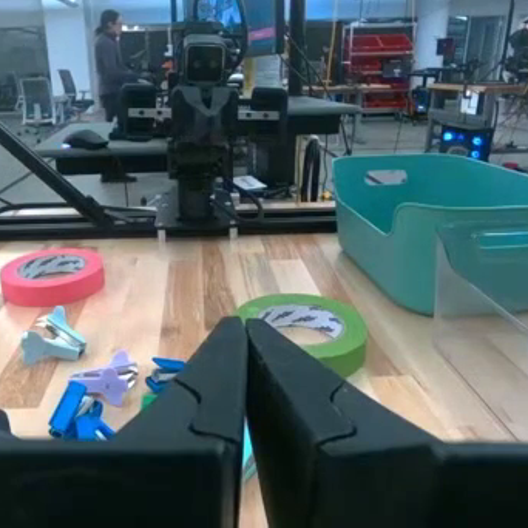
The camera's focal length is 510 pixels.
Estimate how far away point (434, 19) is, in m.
4.445
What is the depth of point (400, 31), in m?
4.404
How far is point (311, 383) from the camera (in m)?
0.074
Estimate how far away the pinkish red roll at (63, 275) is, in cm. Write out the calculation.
Real size ≈ 10.9 cm
Opposite edges: (2, 284), (102, 270)
Size in pixels = sqrt((102 - 2)^2 + (284 - 270)^2) = 101 px
Depth = focal length * real size / size in pixels = 510 * 10.9 / 101 = 55.0 cm
